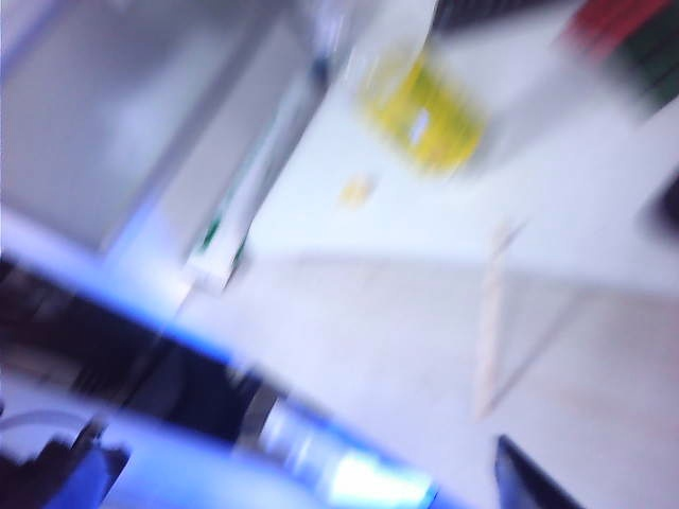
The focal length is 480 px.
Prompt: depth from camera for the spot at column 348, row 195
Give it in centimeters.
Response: 50.0 centimeters

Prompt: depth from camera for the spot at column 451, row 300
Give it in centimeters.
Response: 41.0 centimeters

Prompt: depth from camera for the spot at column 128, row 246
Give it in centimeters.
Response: 78.5 centimeters

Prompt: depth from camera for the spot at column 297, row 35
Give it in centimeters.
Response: 92.4 centimeters

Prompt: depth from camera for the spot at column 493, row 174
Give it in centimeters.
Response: 36.8 centimeters

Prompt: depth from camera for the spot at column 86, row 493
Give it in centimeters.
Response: 7.8 centimeters

